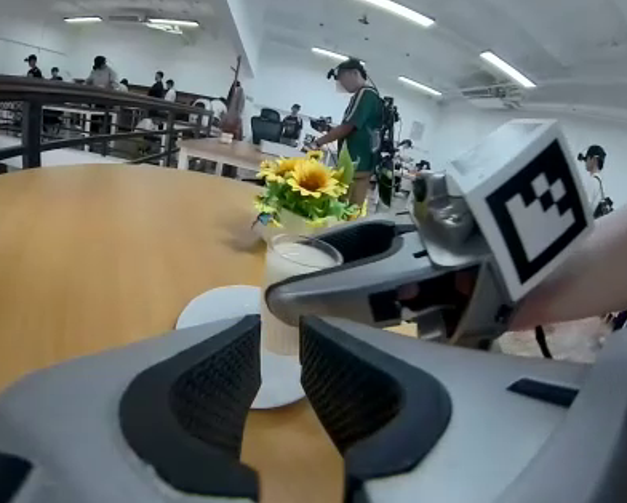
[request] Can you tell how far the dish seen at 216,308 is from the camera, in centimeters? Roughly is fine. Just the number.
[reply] 26
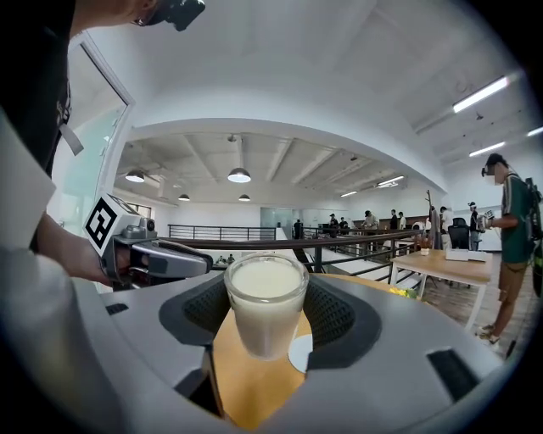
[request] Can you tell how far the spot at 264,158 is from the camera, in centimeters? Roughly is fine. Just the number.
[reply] 477
